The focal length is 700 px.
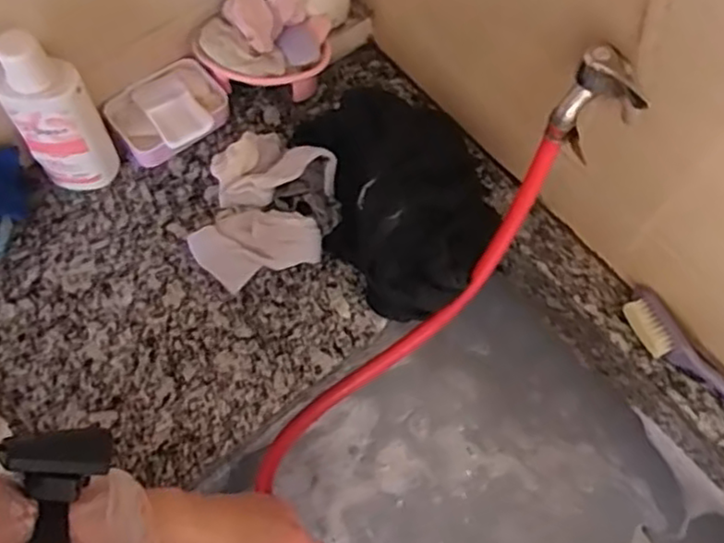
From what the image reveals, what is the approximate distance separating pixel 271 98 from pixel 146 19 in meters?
0.173

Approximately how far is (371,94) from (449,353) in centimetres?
33.9

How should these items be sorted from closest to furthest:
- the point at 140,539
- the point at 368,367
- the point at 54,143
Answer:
the point at 140,539 → the point at 54,143 → the point at 368,367

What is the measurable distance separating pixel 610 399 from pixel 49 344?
2.194 ft

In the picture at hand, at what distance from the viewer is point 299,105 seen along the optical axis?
87.3cm

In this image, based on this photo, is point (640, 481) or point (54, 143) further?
point (640, 481)

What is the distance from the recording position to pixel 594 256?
0.813m

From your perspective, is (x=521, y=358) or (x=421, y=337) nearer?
(x=421, y=337)

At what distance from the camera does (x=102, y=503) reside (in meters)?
0.514

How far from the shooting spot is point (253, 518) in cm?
57.8

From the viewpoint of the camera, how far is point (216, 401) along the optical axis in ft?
2.375

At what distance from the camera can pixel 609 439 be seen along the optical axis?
87.4 centimetres

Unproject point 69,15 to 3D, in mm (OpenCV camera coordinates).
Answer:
(-291, -256, 701)

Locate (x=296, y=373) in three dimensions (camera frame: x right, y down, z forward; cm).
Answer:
(-6.8, 10.6, 73.9)

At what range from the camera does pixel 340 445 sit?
0.865m

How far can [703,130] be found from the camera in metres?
0.563

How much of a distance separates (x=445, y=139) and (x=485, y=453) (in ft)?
1.253

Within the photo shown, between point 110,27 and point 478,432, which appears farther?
point 478,432

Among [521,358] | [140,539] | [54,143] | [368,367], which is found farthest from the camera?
[521,358]

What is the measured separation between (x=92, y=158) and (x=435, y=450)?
519mm

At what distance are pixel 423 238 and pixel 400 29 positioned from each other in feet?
1.021

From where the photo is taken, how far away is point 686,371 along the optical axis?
756 millimetres

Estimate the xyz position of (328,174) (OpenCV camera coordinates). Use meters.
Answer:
(-0.038, -0.110, 0.801)
